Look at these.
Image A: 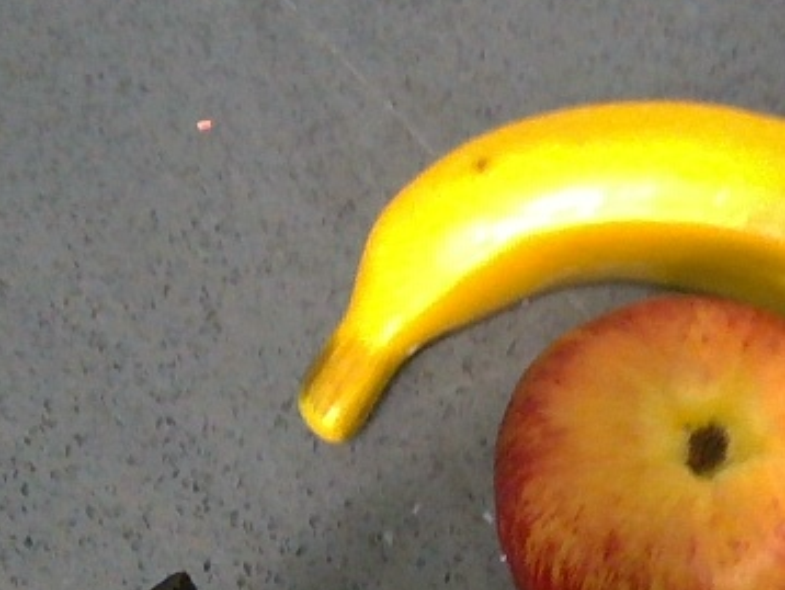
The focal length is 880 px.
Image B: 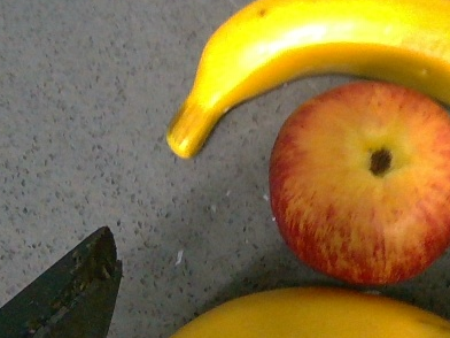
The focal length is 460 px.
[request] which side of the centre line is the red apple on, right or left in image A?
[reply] Right.
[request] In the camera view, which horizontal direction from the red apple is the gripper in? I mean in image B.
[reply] Left.
